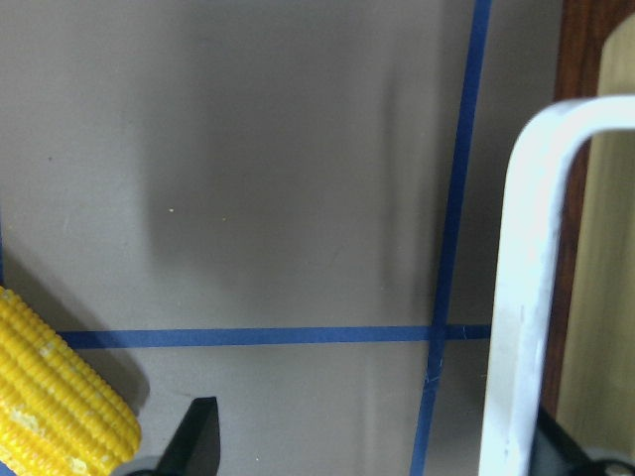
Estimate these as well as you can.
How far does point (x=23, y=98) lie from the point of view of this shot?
209 mm

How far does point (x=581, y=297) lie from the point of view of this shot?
198 mm

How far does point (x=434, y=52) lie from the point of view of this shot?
250 mm

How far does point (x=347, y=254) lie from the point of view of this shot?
264 mm

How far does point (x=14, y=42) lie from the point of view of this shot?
203 mm

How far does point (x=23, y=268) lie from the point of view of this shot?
225 mm

